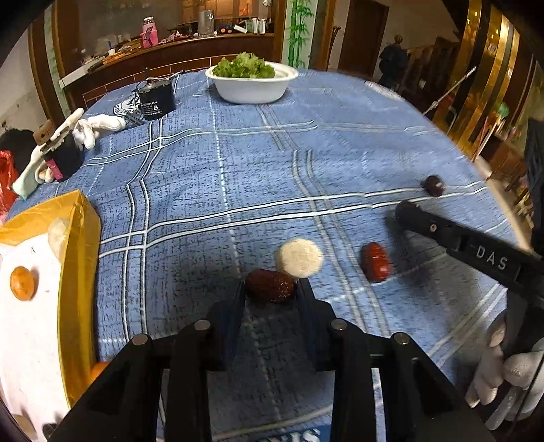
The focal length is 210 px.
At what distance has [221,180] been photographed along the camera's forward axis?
0.19 metres

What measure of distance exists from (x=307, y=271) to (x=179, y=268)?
88 millimetres

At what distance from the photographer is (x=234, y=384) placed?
94mm

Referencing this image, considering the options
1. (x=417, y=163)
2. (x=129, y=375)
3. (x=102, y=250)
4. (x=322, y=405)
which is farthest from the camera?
(x=417, y=163)

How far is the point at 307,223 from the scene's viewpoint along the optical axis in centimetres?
16.7

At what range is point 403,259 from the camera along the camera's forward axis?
153 mm

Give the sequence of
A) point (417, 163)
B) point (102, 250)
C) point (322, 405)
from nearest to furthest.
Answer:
point (322, 405) → point (102, 250) → point (417, 163)

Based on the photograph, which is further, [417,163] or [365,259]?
[417,163]

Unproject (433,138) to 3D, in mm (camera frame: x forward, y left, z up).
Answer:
(311, -325, 172)

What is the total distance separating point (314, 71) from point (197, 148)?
16.86 inches

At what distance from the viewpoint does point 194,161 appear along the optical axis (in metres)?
0.20

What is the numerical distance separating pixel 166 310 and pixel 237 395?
71 millimetres

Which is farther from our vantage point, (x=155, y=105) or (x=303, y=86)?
(x=303, y=86)

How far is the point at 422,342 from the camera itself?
109mm

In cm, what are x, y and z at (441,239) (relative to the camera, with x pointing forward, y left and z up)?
(10.1, -10.7, -1.0)

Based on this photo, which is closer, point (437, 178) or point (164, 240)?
point (164, 240)

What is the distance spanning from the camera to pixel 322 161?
8.52 inches

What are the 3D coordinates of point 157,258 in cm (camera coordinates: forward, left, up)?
(13.8, 8.4, -2.7)

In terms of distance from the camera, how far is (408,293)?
5.28 inches

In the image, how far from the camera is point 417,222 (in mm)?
135

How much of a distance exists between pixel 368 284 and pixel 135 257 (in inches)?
6.96

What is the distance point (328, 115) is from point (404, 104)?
319 mm

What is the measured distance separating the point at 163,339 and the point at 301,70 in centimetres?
57.2
